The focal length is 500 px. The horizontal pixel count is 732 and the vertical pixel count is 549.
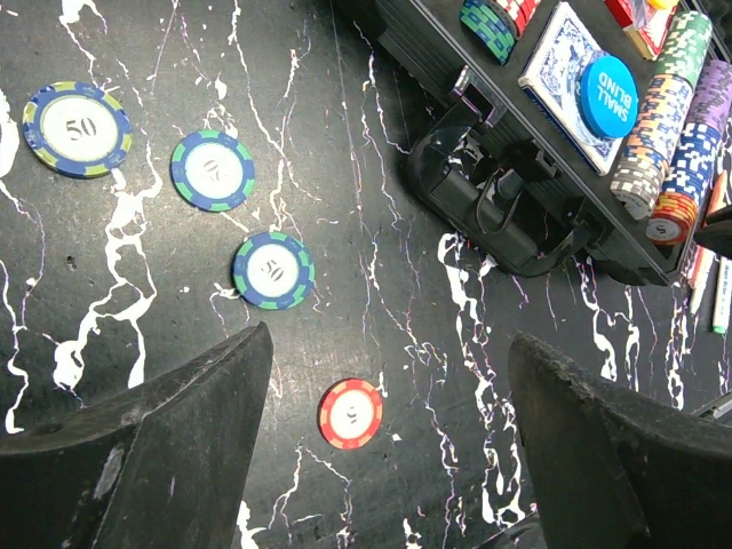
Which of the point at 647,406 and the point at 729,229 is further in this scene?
the point at 729,229

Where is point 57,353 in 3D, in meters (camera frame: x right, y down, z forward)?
(-0.131, 0.034, 0.217)

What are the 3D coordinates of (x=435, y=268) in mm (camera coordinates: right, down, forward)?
(45, -4, 317)

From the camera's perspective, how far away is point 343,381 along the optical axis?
0.923 feet

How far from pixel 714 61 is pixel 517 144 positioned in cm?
23.1

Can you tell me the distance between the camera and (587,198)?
0.315 m

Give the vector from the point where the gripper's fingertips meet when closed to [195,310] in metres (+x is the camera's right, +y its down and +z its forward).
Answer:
(-0.089, -0.002, 0.096)

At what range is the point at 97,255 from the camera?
225 millimetres

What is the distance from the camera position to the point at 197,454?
0.097m

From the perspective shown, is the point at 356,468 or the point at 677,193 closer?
the point at 356,468

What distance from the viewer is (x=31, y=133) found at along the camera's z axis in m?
0.209

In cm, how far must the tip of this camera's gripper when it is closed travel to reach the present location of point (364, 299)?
14.2

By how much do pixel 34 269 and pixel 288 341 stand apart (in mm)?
118

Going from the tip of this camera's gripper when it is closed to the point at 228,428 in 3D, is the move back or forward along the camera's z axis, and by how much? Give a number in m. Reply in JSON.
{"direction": "back", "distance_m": 0.036}

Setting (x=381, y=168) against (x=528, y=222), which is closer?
(x=381, y=168)

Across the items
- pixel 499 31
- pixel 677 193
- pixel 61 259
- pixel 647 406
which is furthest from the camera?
pixel 677 193

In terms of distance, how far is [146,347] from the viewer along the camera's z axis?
0.234 m

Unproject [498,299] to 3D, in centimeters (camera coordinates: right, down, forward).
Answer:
(9.4, 1.7, 34.4)

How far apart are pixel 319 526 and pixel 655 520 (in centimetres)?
24.6

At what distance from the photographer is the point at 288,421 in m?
0.267

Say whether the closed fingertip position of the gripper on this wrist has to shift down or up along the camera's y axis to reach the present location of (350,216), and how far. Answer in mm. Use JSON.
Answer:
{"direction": "up", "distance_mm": 52}

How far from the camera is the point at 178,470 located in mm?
88

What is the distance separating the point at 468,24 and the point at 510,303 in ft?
0.606

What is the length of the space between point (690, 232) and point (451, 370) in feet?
0.723

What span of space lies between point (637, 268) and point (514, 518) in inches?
8.15

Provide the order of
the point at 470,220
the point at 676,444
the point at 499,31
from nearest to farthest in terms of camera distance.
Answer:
the point at 676,444
the point at 499,31
the point at 470,220

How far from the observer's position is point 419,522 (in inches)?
12.14
